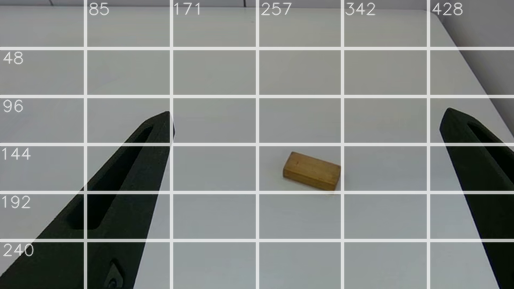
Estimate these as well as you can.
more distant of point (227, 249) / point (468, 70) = point (468, 70)
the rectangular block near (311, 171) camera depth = 35.3 cm
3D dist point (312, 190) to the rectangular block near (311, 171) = 2.3 cm
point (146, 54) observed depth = 56.0 cm
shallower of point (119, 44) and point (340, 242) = point (340, 242)
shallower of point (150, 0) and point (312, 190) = point (312, 190)
